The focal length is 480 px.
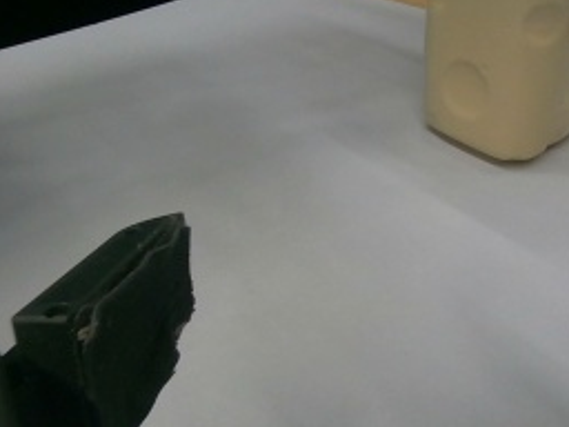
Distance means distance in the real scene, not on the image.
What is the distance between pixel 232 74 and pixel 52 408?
36.5 cm

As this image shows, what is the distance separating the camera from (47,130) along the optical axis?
1.217 ft

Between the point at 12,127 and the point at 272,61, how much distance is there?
8.02 inches

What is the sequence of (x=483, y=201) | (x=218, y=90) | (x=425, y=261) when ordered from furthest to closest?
1. (x=218, y=90)
2. (x=483, y=201)
3. (x=425, y=261)

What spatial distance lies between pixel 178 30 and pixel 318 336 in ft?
1.299

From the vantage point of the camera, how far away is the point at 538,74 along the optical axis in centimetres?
22.5

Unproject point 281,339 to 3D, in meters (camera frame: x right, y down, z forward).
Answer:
(-0.001, 0.052, 0.203)

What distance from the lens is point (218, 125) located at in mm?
345

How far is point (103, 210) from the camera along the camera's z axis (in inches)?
11.36

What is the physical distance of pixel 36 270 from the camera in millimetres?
258

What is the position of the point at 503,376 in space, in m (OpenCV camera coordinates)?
(0.083, 0.062, 0.174)

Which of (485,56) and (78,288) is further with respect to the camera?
(485,56)

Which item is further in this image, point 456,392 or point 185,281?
point 456,392

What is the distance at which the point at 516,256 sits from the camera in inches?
8.49

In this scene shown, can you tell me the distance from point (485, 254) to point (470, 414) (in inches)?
3.19

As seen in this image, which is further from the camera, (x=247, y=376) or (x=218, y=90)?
(x=218, y=90)

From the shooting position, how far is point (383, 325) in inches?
7.88

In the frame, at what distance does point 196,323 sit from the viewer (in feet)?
0.711

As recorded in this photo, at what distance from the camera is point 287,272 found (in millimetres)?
231

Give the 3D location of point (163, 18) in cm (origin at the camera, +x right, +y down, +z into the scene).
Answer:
(-12.6, -20.6, 52.9)

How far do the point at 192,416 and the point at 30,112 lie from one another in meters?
0.306

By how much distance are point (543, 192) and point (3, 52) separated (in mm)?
505

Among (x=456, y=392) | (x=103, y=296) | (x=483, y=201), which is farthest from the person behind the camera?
(x=483, y=201)
